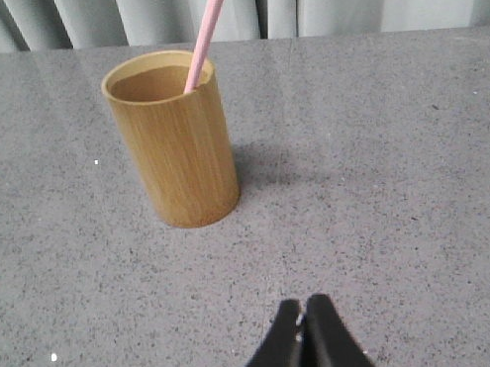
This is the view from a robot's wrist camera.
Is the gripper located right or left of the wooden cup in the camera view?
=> right
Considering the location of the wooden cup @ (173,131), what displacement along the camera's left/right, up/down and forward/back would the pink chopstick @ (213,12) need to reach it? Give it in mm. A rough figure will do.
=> left: 40 millimetres; down: 62 millimetres; forward: 61 millimetres
